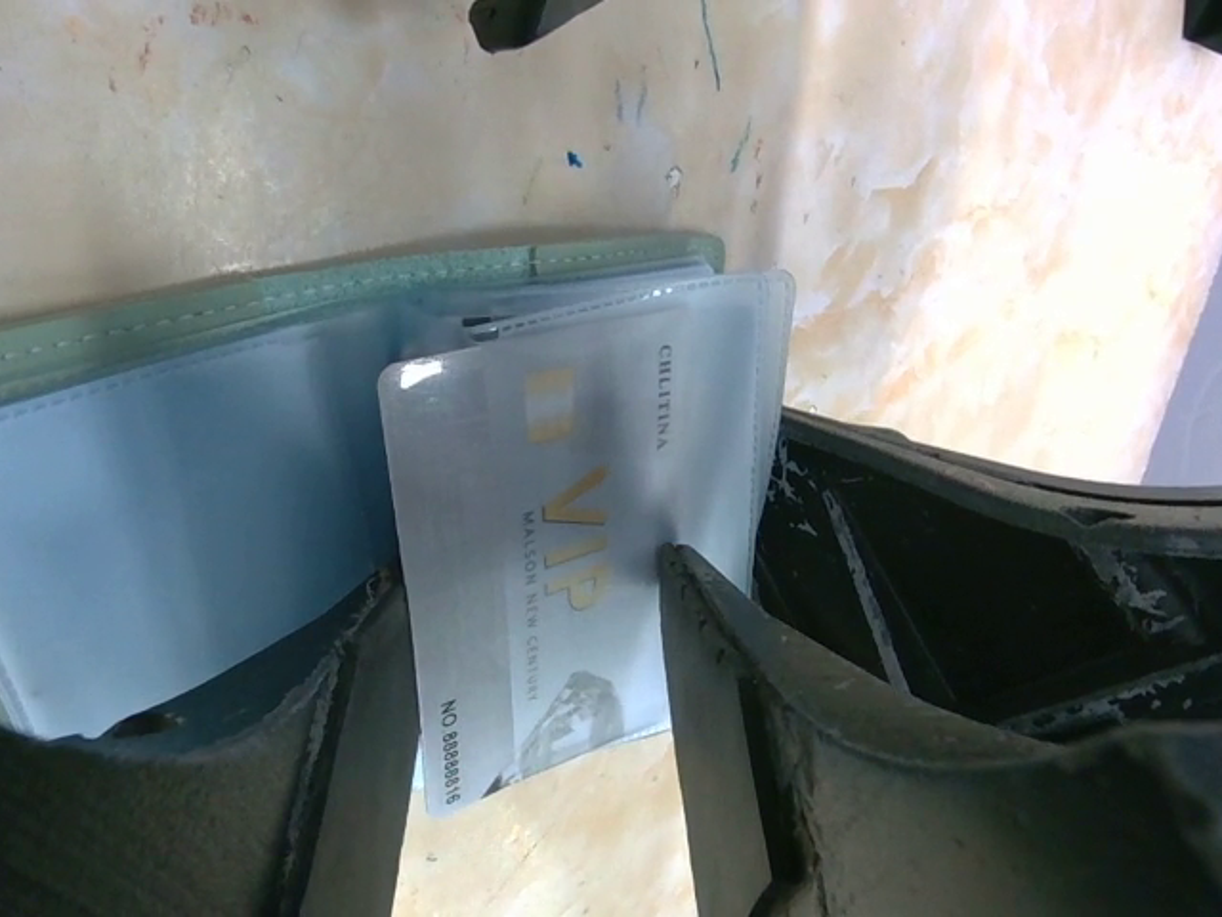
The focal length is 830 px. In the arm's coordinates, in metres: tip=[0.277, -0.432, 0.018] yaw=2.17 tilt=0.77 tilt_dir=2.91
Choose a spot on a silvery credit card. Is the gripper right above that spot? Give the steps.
Silvery credit card: pixel (579, 434)
Where the gripper would land: (540, 565)
Offset right in the picture: about 0.001 m
Offset up in the picture: about 0.027 m
Picture right, in the arm's axes = (cos(yaw), sin(yaw)) = (cos(2.17), sin(2.17)) = (-0.564, 0.826)
Picture up, in the arm's axes = (-sin(yaw), cos(yaw)) = (-0.826, -0.564)
Move = offset right * picture right + offset up * picture up = 0.001 * (-0.564, 0.826) + 0.027 * (-0.826, -0.564) = (-0.023, -0.014) m
Goal = tip + move = (0.277, -0.432) + (-0.023, -0.014) = (0.254, -0.446) m
Distance to move = sqrt((-0.023)^2 + (-0.014)^2) = 0.027 m
Lined up (within 0.02 m)? 0.027 >= 0.02, so no
